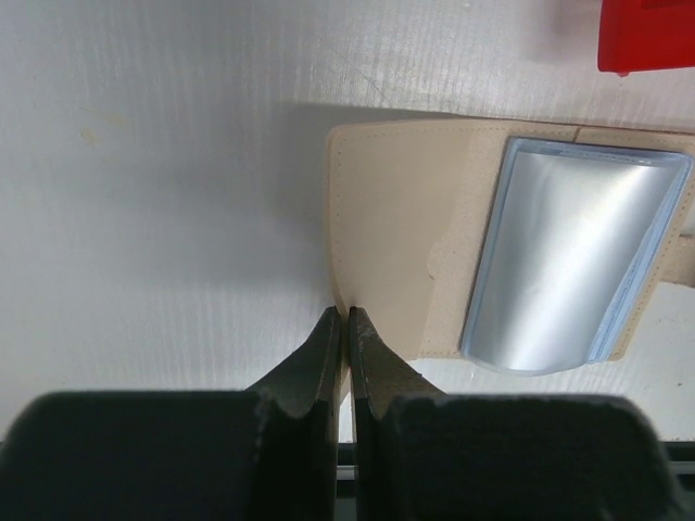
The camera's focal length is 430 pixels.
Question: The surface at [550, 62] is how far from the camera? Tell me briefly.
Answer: Close to 0.144 m.

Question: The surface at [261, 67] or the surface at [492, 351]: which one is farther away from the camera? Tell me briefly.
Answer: The more distant is the surface at [492, 351].

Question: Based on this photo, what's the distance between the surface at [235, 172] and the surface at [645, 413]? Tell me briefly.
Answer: I get 0.248 m.

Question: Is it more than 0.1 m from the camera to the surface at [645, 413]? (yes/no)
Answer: yes

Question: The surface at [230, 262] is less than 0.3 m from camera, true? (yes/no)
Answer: yes

